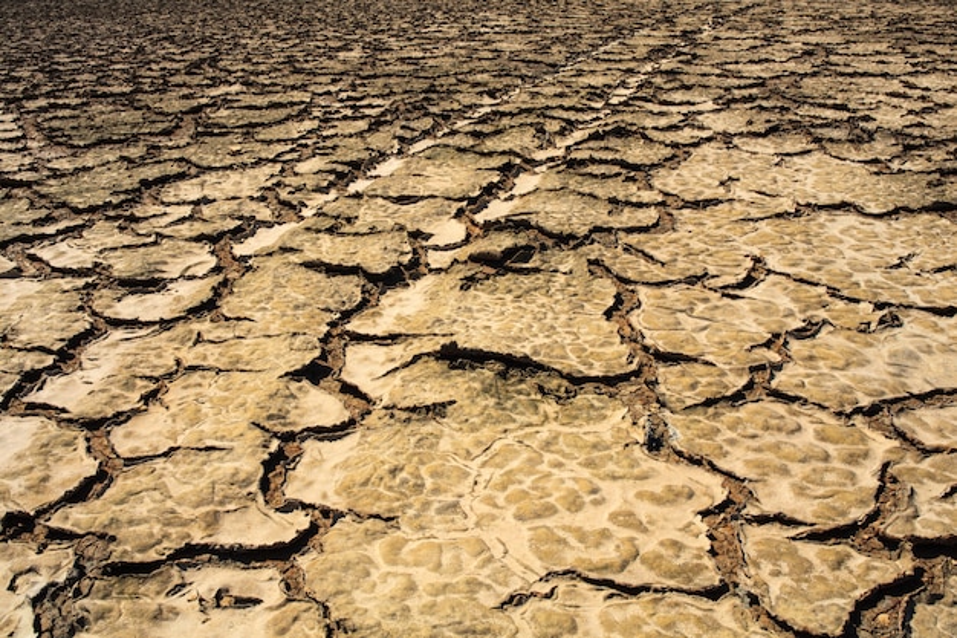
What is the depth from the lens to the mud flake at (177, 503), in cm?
100.0
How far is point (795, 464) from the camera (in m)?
1.05
